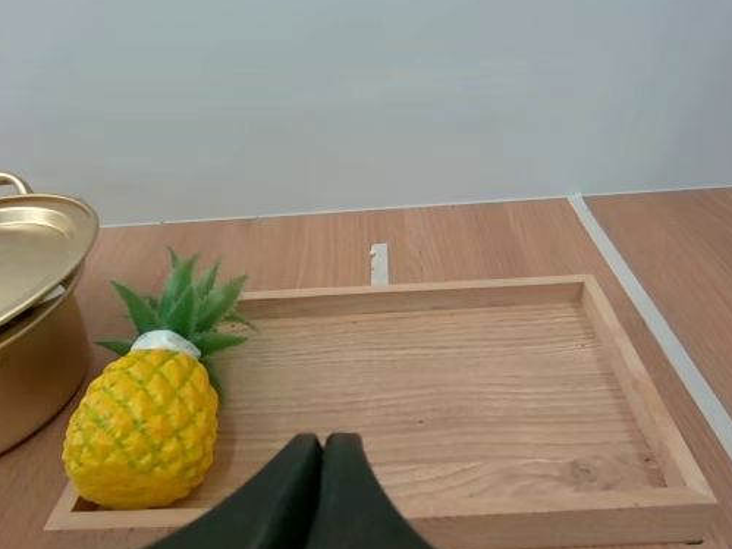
what depth is point 486,210 at
Roughly 0.464 metres
Which is closer: point 18,373, point 555,3?
Point 18,373
Depth reading at point 520,486?
Roughly 0.232 metres
From where this photo was taken, how far away is point 295,483?
Roughly 0.087 metres
Tell me the depth offset from point 399,439 to point 600,119.
Roughly 0.173 metres
